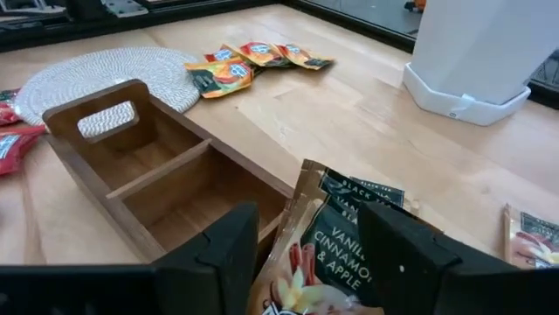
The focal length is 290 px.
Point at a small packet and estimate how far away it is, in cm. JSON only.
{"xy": [220, 77], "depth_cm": 33.5}
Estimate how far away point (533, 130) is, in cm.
29.9
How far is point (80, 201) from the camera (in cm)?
20.9
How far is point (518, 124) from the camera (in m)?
0.31
